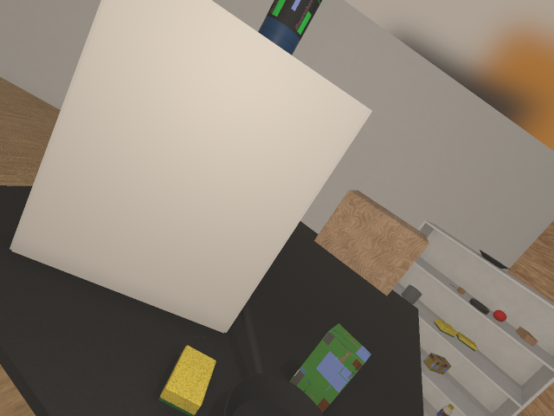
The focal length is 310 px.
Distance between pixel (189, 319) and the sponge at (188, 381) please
Roughly 187 millimeters.

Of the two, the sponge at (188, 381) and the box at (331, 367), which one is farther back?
The box.

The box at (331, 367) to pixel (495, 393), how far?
Roughly 1714 millimeters.

